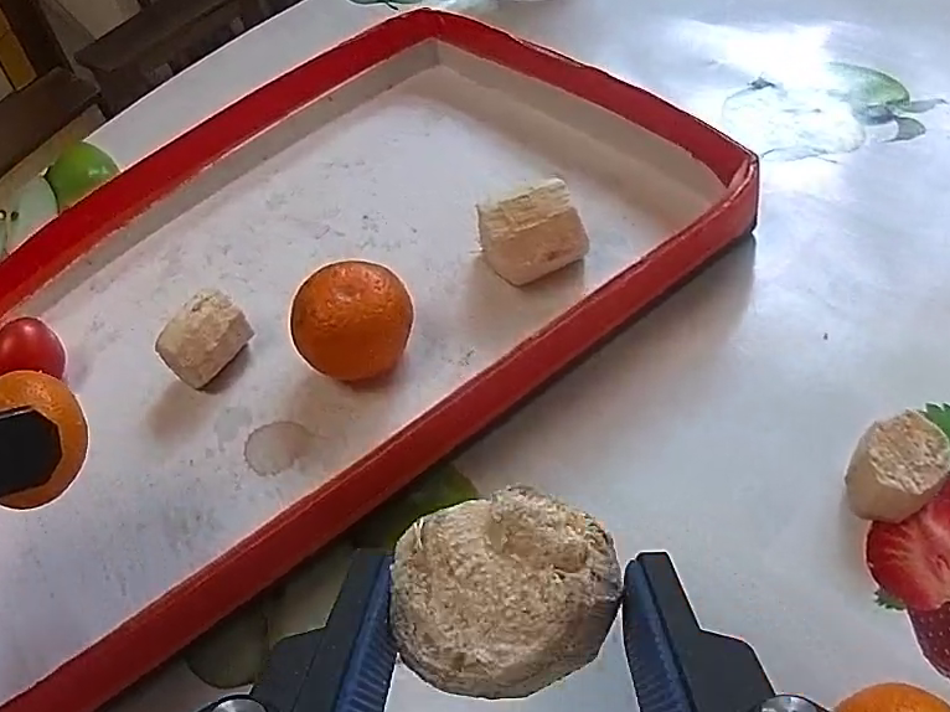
the orange @ [351, 313] measured width: 3.5 centimeters
the orange @ [351, 313] depth: 21.1 centimeters
